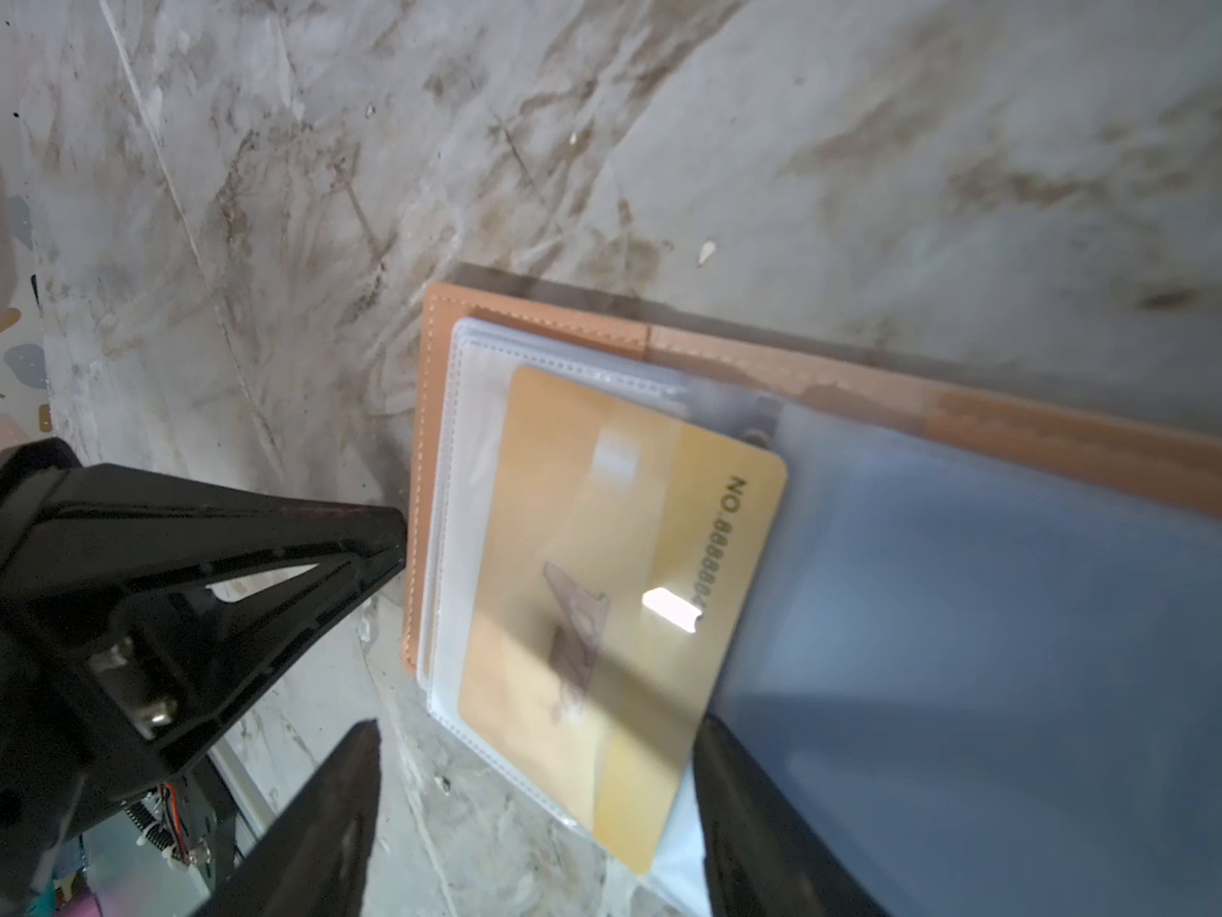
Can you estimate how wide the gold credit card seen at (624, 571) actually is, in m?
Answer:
Roughly 0.057 m.
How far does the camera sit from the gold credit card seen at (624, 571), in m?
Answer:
The depth is 0.100 m.
